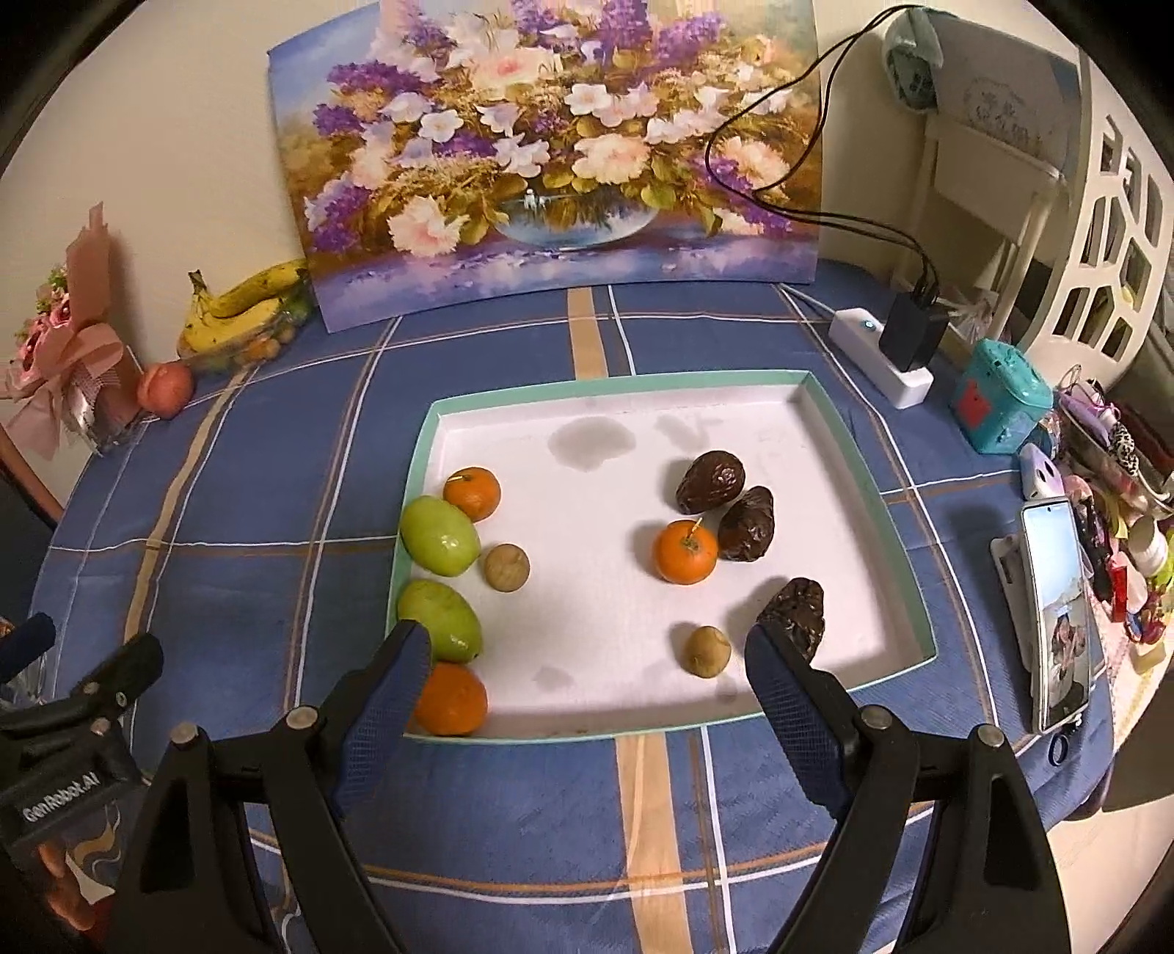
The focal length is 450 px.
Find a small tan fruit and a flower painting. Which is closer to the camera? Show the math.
Small tan fruit: pixel (507, 567), depth ~ 23.8 cm
Flower painting: pixel (558, 147), depth ~ 33.9 cm
Compare the depths: 23.8 < 33.9
Closer to the camera: small tan fruit
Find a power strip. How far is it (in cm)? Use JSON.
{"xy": [874, 353], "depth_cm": 33.1}
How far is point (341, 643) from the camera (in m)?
0.238
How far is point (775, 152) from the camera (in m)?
0.335
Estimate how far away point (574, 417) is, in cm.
32.7
